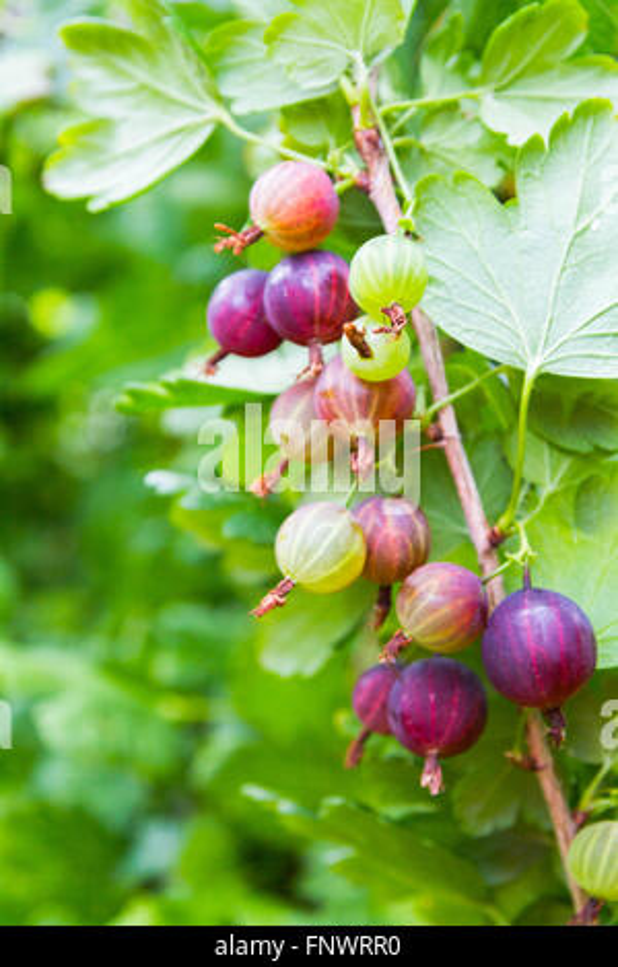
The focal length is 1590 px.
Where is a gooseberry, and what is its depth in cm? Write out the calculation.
Pixel: (538, 651)
Endpoints: (528, 589), (557, 741)
Apparent size = sqrt((557 - 528)^2 + (741 - 589)^2) = 155 px
Real size: about 2.4 cm
Distance from the camera = focal length * real size / apparent size = 1590 * 2.4 / 155 = 24.6 cm
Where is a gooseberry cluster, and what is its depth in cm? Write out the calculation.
Pixel: (382, 527)
Endpoints: (258, 182), (586, 873)
Apparent size = sqrt((586 - 258)^2 + (873 - 182)^2) = 765 px
Real size: about 12.4 cm
Distance from the camera = focal length * real size / apparent size = 1590 * 12.4 / 765 = 25.8 cm
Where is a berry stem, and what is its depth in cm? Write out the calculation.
Pixel: (464, 484)
Endpoints: (353, 108), (581, 904)
Apparent size = sqrt((581 - 353)^2 + (904 - 108)^2) = 828 px
Real size: about 14.2 cm
Distance from the camera = focal length * real size / apparent size = 1590 * 14.2 / 828 = 27.3 cm
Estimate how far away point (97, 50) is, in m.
0.29
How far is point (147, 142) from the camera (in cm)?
29.6
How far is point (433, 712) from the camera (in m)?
0.26
